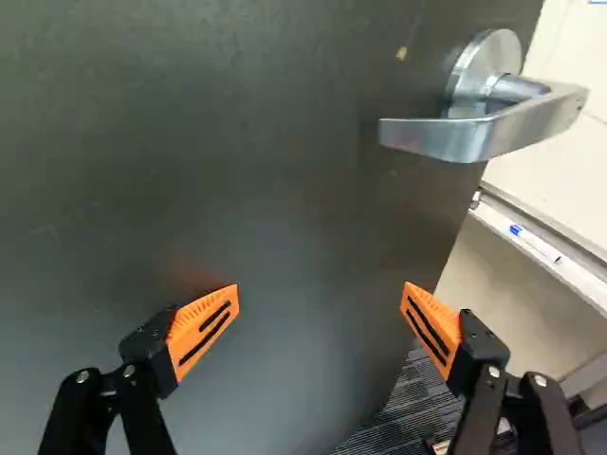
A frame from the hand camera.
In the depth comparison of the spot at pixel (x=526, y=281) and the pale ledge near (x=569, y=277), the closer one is the pale ledge near (x=569, y=277).
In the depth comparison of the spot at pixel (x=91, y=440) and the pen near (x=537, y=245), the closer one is the spot at pixel (x=91, y=440).
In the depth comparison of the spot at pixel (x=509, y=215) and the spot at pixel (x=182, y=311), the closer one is the spot at pixel (x=182, y=311).
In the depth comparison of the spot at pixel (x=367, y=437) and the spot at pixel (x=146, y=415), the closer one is the spot at pixel (x=146, y=415).
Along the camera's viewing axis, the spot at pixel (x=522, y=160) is 21.1 inches out.
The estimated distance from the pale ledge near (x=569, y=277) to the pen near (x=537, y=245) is 3.8 inches.
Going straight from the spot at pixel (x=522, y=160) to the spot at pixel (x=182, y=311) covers 29.3 inches.
